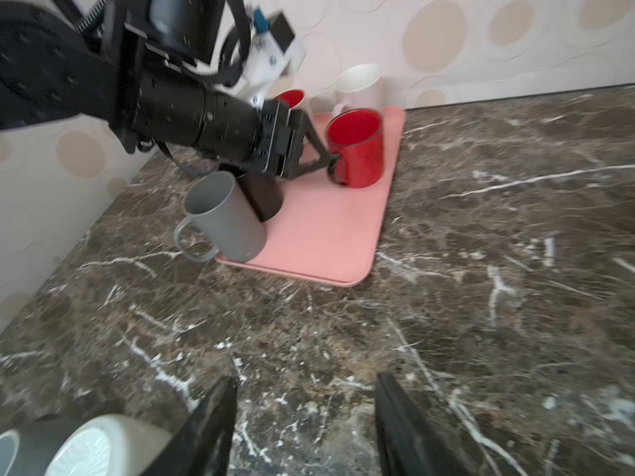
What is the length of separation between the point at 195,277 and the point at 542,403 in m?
0.450

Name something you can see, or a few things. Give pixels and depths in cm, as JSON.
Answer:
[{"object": "black mug", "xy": [266, 193], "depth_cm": 43.4}]

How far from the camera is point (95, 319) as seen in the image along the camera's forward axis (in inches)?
17.40

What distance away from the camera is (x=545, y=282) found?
298 mm

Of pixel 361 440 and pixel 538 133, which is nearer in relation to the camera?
pixel 361 440

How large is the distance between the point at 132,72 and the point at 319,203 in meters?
0.306

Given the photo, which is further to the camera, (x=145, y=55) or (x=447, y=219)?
(x=447, y=219)

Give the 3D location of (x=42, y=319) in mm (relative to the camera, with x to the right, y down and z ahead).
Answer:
(-520, 144, 478)

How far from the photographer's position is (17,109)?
0.148 m

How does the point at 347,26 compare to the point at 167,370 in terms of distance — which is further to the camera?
the point at 347,26

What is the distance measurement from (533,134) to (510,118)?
0.049 m

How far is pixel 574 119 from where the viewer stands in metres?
0.415

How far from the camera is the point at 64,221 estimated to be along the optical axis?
61.6 centimetres

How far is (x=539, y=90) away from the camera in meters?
0.489

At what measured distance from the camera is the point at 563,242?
12.49 inches

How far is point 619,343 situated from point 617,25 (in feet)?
1.450

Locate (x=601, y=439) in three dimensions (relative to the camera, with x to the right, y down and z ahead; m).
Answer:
(0.224, 0.150, 0.223)

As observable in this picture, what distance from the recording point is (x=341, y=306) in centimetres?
34.2
